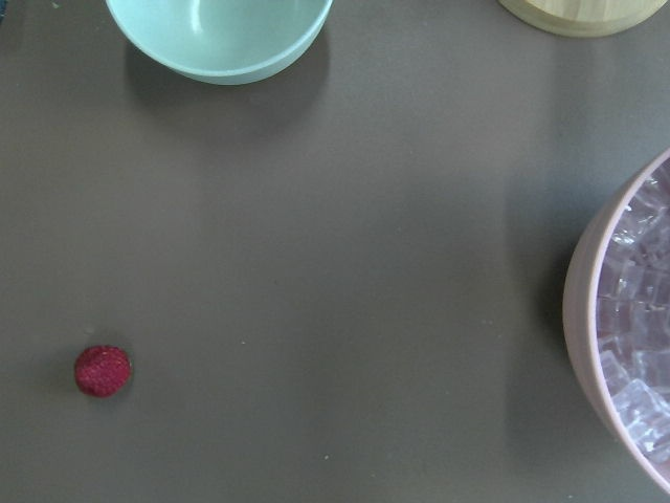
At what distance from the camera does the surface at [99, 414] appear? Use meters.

About 0.309 m.

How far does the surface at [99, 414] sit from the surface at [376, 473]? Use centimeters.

About 18.0 cm.

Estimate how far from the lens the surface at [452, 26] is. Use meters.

About 0.322 m.

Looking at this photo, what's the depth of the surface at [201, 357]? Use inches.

About 12.2 in.

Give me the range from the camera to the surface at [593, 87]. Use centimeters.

About 31.9 cm.

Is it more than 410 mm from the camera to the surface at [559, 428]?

No.

